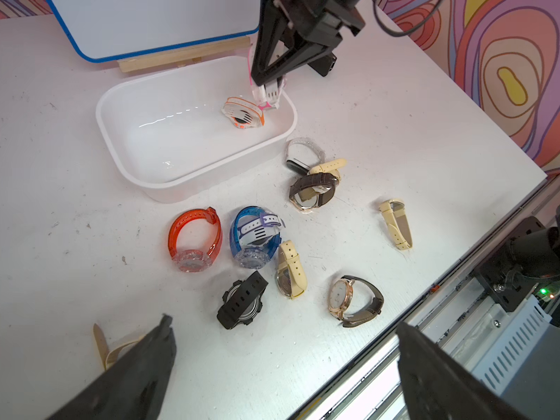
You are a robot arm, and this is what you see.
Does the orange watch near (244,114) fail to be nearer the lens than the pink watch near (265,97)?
yes

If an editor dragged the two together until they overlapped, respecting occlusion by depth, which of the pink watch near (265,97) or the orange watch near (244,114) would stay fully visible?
the pink watch

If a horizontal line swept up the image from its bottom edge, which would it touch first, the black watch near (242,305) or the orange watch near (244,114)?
the black watch

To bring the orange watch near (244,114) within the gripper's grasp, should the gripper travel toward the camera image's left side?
yes

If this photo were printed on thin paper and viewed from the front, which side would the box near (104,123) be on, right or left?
left

